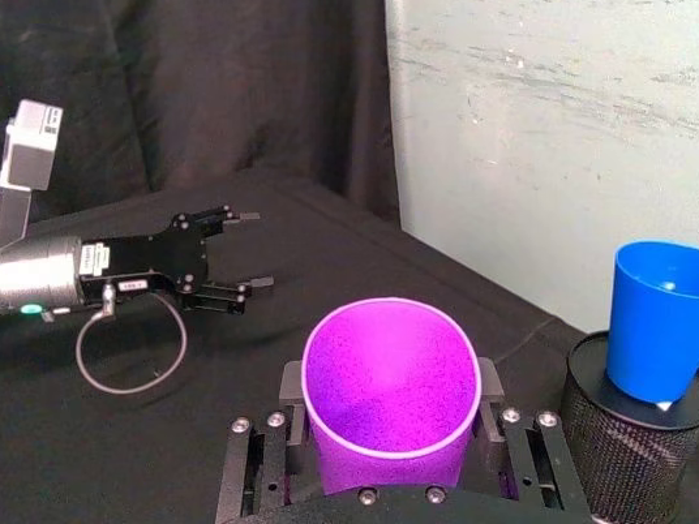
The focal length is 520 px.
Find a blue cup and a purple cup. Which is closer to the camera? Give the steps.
Blue cup: at (672, 314), depth ≈ 26.7 cm
Purple cup: at (391, 368), depth ≈ 16.9 cm
Comparison: 16.9 < 26.7
Closer to the camera: purple cup
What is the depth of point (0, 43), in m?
0.665
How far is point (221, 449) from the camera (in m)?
0.392
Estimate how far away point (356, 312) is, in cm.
16.1
